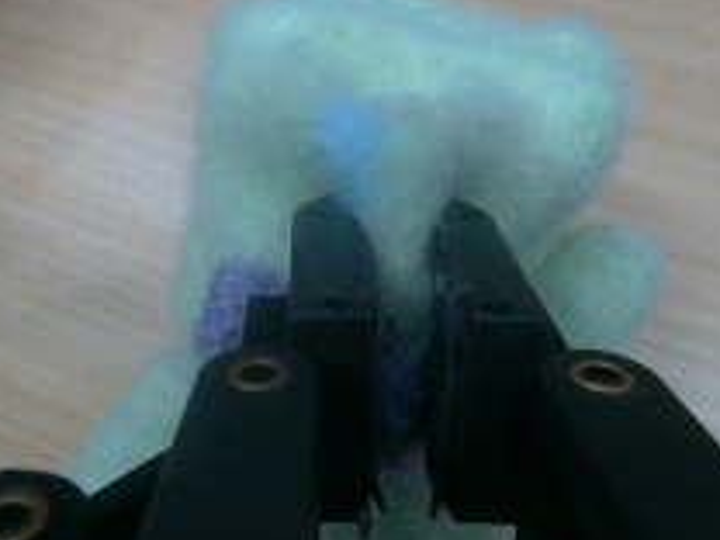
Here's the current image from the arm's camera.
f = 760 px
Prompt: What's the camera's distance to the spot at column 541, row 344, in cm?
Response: 7.6 cm

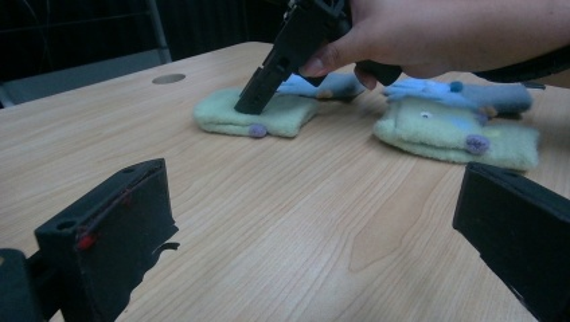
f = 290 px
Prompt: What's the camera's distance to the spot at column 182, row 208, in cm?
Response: 19.7 cm

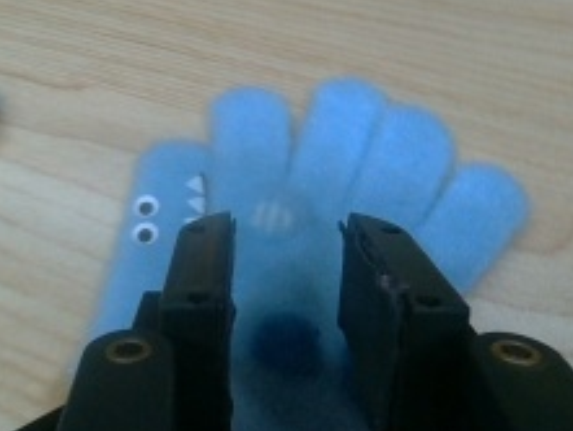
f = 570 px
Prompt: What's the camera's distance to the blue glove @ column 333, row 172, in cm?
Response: 12.9 cm

